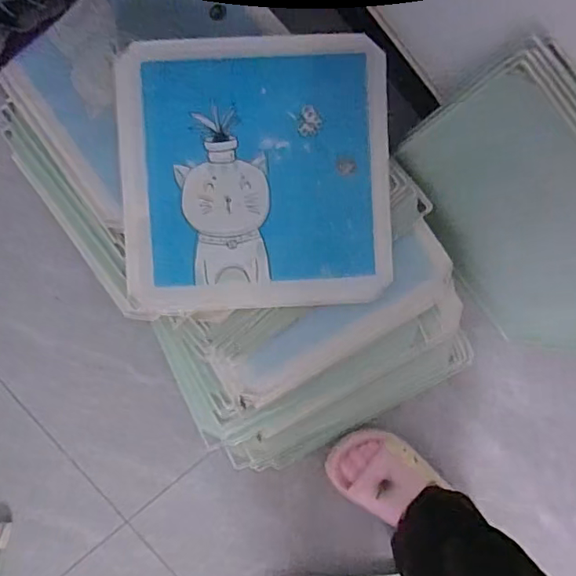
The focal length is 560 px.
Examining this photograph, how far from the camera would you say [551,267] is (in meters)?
0.778

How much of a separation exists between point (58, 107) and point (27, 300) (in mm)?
278

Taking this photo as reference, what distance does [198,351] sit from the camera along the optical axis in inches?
29.83

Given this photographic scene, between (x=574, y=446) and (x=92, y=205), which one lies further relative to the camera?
(x=574, y=446)

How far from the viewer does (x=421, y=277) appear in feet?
2.482

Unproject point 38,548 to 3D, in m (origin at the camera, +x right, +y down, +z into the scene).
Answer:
(-0.376, 0.393, 0.839)

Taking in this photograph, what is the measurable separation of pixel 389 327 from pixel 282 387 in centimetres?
16.9

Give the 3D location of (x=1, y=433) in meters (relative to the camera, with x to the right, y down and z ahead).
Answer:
(-0.425, 0.216, 0.826)

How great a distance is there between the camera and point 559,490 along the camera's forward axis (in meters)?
0.885

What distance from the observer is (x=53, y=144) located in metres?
0.768

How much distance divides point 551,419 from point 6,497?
835 mm

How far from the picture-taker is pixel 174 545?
0.868 meters

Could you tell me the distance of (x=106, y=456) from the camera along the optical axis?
84.4 centimetres

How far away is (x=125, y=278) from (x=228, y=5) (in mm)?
392

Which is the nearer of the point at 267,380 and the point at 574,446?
the point at 267,380

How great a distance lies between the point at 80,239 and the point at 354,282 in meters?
0.376

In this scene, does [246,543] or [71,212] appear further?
[246,543]

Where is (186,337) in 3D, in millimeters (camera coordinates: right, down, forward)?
(-137, 67, 754)

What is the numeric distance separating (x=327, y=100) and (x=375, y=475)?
526 mm

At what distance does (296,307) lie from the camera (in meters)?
0.743

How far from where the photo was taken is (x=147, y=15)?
79.0 cm
